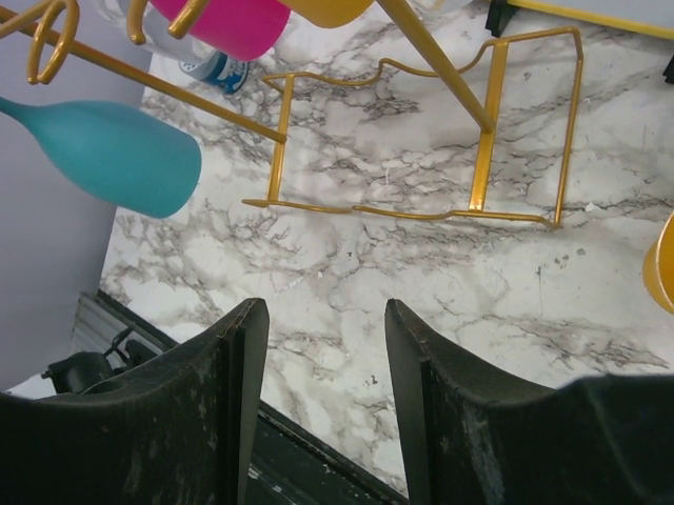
Query: How far forward until the jaws are level with the rack at (22, 25) (cm)?
Result: 11.1 cm
Query: Relative to my fingertips, how far to the side is the rack at (22, 25) (cm)?
Result: 13.2 cm to the left
